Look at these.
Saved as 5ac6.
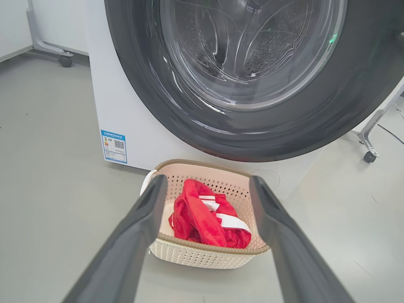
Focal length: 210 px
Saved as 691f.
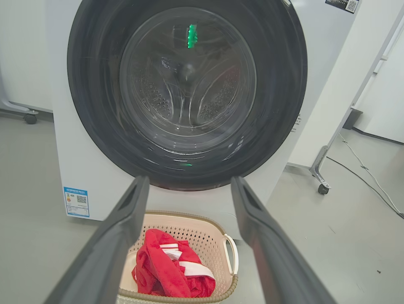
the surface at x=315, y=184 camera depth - 128.0 cm
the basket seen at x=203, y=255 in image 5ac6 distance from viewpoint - 37.7 cm
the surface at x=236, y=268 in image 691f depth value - 44.4 cm
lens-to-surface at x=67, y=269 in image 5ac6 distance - 41.6 cm
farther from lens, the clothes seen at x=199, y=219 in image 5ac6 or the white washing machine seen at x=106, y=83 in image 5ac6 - the white washing machine
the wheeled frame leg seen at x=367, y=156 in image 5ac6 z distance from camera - 104.1 cm
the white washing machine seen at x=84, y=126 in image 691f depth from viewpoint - 45.0 cm
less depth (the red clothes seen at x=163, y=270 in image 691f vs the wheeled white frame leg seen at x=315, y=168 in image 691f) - the red clothes
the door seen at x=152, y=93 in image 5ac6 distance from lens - 45.0 cm
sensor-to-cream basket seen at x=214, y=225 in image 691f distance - 56.1 cm
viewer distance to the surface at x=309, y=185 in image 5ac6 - 79.9 cm
